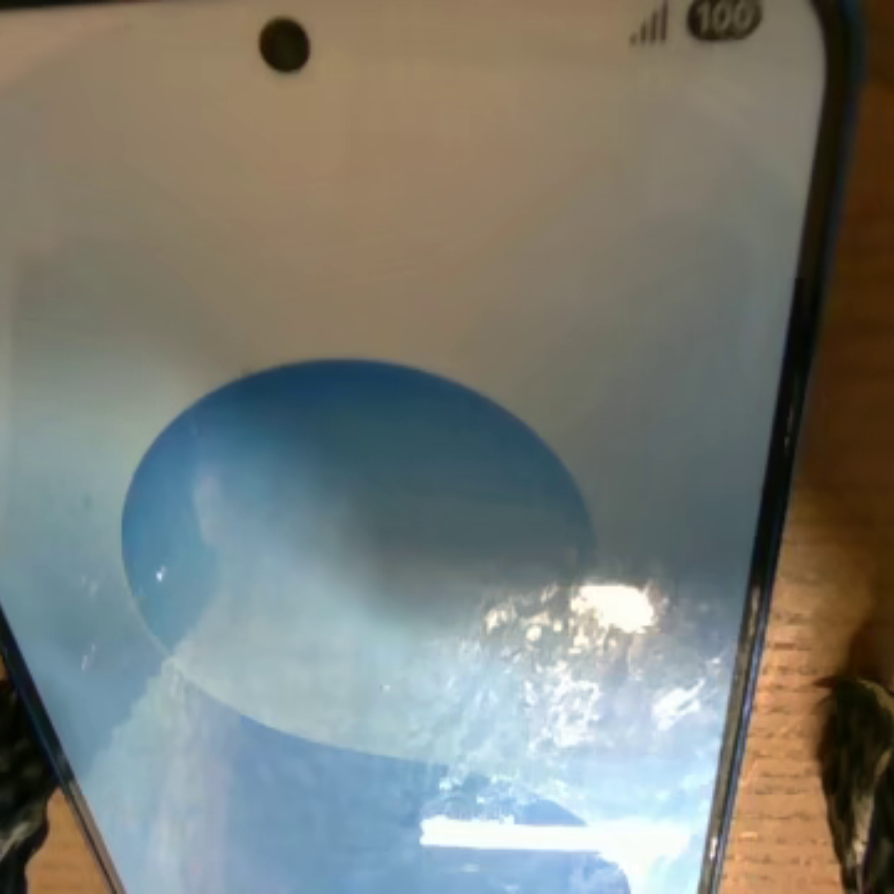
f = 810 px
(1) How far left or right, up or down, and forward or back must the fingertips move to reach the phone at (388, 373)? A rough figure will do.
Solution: 0 centimeters left, 5 centimeters up, 0 centimeters back
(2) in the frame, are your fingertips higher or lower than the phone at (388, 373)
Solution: lower
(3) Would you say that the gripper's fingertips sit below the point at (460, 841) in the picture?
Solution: no
